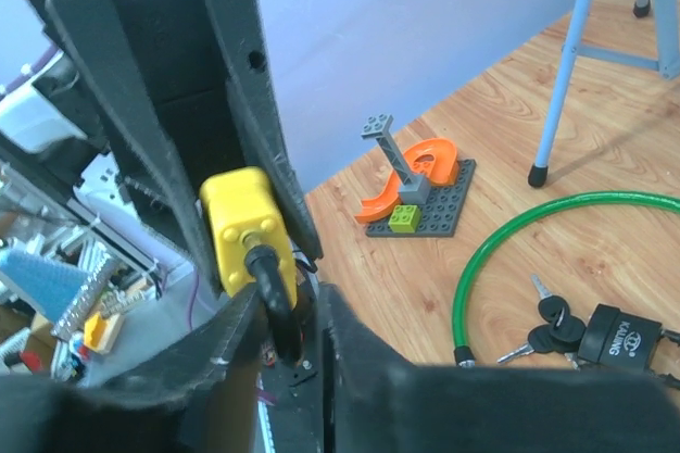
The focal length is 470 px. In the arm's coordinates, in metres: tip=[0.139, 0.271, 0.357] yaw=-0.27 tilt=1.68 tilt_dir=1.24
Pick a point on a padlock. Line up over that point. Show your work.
Padlock: pixel (621, 338)
Going straight down, the gripper lands at: (286, 293)
Error right in the image ≈ 0.120 m
Error up in the image ≈ 0.126 m (measured in the arm's xy plane; from this camera angle, the point appears below the landing spot)
Image right, in the arm's axes = (cos(yaw), sin(yaw)) = (cos(-0.27), sin(-0.27)) = (0.964, -0.267)
Image up, in the arm's axes = (-sin(yaw), cos(yaw)) = (0.267, 0.964)
Move = error right × image right + error up × image up = 0.120 × (0.964, -0.267) + 0.126 × (0.267, 0.964) = (0.149, 0.089) m
New position = tip + move = (0.139, 0.271) + (0.149, 0.089) = (0.288, 0.360) m
Distance to move = √(0.149² + 0.089²) = 0.174 m
Lined up already (within 0.02 m)? 0.174 ≥ 0.02, so no
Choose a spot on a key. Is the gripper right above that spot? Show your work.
Key: pixel (554, 305)
Going straight down, the gripper lands at: (286, 293)
Error right in the image ≈ 0.084 m
Error up in the image ≈ 0.187 m (measured in the arm's xy plane; from this camera angle, the point appears below the landing spot)
Image right, in the arm's axes = (cos(yaw), sin(yaw)) = (cos(-0.27), sin(-0.27)) = (0.964, -0.267)
Image up, in the arm's axes = (-sin(yaw), cos(yaw)) = (0.267, 0.964)
Move = error right × image right + error up × image up = 0.084 × (0.964, -0.267) + 0.187 × (0.267, 0.964) = (0.131, 0.158) m
New position = tip + move = (0.139, 0.271) + (0.131, 0.158) = (0.270, 0.429) m
Distance to move = √(0.131² + 0.158²) = 0.205 m
Lined up (within 0.02 m)? 0.205 ≥ 0.02, so no
